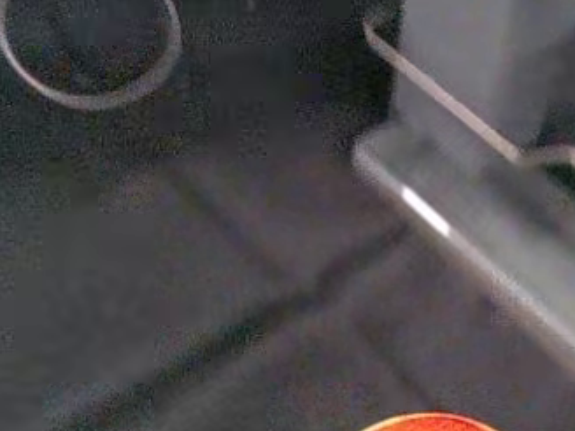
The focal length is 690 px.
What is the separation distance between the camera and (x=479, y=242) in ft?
1.014

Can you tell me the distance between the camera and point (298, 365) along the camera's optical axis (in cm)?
28.7

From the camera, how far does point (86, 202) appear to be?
347 mm

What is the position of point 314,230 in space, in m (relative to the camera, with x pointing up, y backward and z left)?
(-0.007, -0.331, -0.014)

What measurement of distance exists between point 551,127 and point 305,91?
0.140 m

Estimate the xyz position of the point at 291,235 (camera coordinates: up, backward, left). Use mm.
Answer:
(-10, -329, -3)

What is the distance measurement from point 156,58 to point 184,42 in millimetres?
21

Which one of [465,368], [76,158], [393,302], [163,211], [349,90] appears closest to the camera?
[465,368]

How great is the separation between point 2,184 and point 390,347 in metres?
0.205

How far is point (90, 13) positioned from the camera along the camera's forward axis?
44.6 cm

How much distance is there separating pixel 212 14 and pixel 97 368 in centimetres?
24.4

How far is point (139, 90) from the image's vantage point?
0.397m

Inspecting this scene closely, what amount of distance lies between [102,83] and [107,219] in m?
0.101

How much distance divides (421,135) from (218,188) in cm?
10.5

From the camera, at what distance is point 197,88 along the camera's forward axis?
1.307 ft

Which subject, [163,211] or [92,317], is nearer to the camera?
[92,317]

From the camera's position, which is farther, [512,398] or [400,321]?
[400,321]

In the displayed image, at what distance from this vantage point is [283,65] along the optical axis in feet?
1.349

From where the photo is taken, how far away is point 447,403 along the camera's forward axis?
10.67 inches

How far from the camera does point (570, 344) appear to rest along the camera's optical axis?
0.863 feet

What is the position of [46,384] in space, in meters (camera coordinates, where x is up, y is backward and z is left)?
(-0.068, -0.288, 0.096)

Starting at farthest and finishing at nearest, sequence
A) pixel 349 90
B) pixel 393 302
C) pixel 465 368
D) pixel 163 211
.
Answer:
pixel 349 90, pixel 163 211, pixel 393 302, pixel 465 368

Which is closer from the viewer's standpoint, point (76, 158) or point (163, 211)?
point (163, 211)
